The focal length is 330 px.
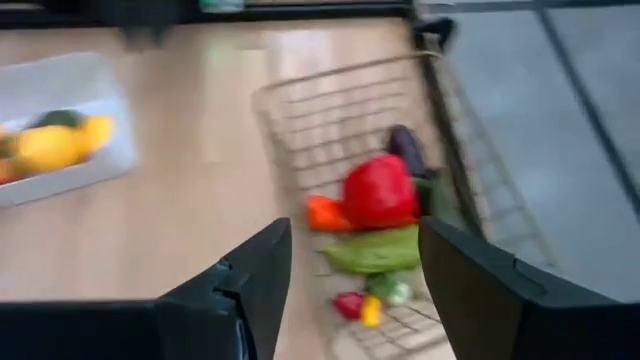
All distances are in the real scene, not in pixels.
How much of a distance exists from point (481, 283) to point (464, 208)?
0.399 meters

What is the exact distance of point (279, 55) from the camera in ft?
1.718

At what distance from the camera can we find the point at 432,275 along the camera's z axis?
0.308 feet

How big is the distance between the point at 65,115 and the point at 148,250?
0.641 feet

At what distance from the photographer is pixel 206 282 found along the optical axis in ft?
0.213

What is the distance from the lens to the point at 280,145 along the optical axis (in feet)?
1.510

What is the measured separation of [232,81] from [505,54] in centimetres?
165.6

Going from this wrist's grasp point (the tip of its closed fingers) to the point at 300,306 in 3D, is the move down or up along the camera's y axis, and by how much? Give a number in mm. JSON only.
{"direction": "down", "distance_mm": 130}

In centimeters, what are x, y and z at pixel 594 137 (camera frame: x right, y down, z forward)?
(126.6, -19.6, 148.1)

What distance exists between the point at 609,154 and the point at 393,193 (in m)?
1.659

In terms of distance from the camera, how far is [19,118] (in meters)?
0.438

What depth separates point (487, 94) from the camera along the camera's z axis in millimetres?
1533

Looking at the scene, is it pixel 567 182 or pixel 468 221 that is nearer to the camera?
pixel 468 221

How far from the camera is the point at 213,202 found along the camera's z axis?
420mm

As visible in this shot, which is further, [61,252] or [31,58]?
[31,58]

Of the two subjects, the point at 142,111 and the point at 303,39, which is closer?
the point at 142,111

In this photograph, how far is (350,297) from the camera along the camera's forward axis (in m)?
0.368

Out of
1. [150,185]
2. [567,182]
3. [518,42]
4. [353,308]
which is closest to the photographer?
[353,308]

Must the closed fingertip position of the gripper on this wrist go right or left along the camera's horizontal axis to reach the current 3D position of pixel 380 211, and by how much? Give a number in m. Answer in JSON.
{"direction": "right", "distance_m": 0.053}

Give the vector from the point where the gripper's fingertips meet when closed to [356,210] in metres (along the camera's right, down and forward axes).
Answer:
(0.029, 0.014, 0.240)

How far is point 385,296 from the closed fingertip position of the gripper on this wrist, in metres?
0.291

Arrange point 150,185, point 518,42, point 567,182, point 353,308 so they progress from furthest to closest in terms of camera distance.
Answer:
1. point 518,42
2. point 567,182
3. point 150,185
4. point 353,308

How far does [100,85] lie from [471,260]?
0.538 metres

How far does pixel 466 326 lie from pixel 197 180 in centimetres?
40.5

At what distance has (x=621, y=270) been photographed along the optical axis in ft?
4.082

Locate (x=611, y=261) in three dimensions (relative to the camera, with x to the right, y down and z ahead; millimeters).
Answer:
(1137, 317, 1253)

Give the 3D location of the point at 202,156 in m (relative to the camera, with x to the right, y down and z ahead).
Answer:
(-0.160, -0.032, 0.444)
